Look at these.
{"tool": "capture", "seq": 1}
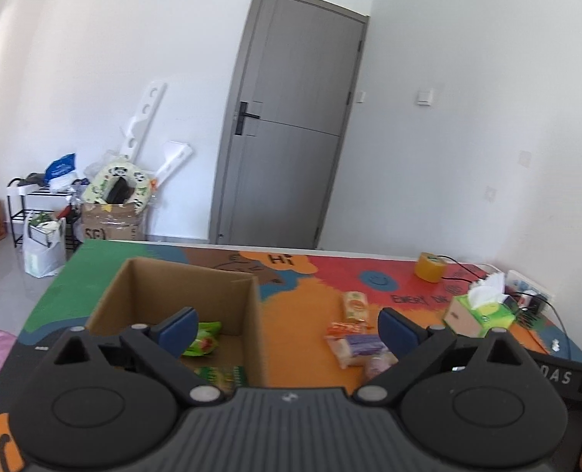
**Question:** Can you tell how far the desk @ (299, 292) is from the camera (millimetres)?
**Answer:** 493

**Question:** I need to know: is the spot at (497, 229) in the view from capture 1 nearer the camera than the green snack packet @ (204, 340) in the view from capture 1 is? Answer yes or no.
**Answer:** No.

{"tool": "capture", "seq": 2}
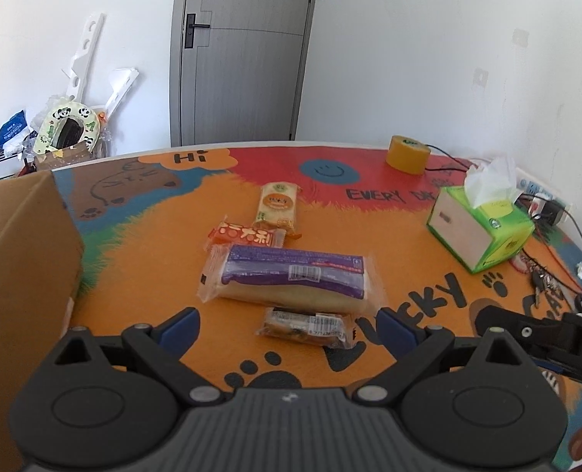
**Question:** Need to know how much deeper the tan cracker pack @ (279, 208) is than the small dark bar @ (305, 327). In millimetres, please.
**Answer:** 100

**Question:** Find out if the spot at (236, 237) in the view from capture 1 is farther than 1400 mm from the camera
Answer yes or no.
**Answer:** Yes.

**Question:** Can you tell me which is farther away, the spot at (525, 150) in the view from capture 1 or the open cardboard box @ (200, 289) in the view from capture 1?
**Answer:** spot at (525, 150) in the view from capture 1

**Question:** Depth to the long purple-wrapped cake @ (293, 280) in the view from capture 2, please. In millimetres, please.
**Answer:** 193

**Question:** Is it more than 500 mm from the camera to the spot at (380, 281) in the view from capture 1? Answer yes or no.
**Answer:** Yes.

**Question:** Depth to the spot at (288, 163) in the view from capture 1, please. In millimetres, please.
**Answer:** 1961

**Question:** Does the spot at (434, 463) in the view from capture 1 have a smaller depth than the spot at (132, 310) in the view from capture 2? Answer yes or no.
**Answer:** Yes.

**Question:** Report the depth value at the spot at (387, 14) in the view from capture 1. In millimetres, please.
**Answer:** 1412

